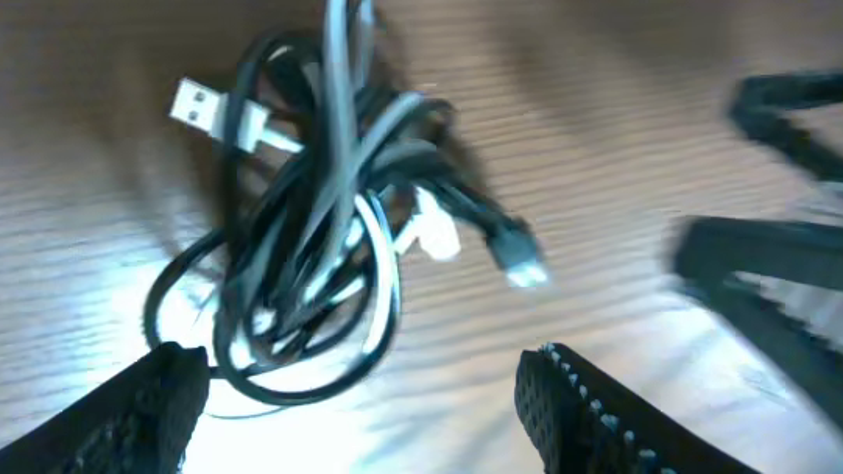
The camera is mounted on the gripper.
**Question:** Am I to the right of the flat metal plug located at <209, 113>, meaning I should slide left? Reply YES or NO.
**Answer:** YES.

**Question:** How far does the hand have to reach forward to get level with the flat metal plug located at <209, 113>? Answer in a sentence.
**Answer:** The approach-axis offset between the TCP and the flat metal plug located at <209, 113> is 7.4 cm.

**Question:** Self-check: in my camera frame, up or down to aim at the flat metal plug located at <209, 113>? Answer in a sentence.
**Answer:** Going by the hand-eye camera, the hand must shift toward the flat metal plug located at <209, 113> up.

